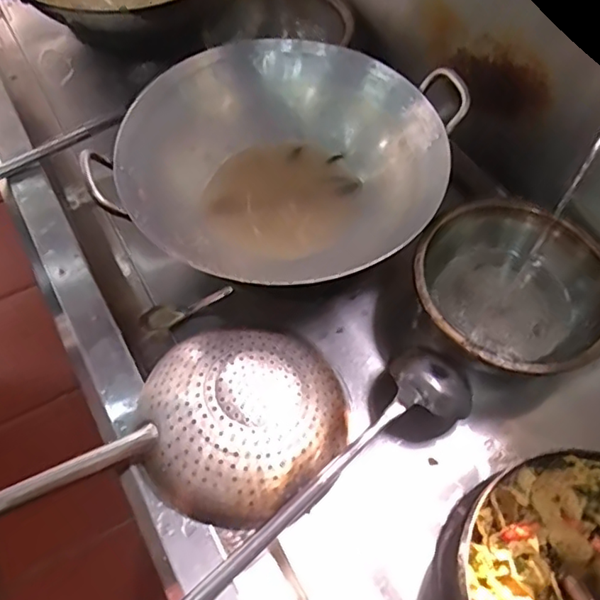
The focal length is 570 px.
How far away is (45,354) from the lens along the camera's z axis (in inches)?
64.83

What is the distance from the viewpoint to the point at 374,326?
0.897 meters

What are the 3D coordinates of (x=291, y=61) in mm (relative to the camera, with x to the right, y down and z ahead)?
(-15, -403, 955)

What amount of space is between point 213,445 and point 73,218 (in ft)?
2.094

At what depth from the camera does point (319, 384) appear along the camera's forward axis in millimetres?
754

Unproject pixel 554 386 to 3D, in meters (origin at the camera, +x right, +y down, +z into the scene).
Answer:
(0.401, 0.137, 0.892)

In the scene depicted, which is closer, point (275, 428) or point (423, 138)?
point (275, 428)

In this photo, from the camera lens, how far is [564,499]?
0.693m

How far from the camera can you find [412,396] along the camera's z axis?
0.773 metres

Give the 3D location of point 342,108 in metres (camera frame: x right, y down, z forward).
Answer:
(0.074, -0.337, 0.999)

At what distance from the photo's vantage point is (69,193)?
41.23 inches

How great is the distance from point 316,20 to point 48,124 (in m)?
0.639

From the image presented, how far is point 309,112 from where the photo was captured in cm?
100.3

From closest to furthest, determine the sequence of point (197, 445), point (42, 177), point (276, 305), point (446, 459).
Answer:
point (197, 445)
point (446, 459)
point (276, 305)
point (42, 177)

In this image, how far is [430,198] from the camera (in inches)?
33.55

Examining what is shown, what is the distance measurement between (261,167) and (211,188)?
0.104 m

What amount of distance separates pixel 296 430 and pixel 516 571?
298 mm

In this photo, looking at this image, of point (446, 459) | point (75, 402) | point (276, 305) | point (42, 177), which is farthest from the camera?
point (75, 402)

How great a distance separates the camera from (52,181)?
3.393 ft

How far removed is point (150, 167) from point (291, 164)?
259mm

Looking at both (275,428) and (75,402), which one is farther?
(75,402)

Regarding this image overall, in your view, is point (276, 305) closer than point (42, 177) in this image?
Yes

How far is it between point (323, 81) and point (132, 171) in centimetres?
36.6
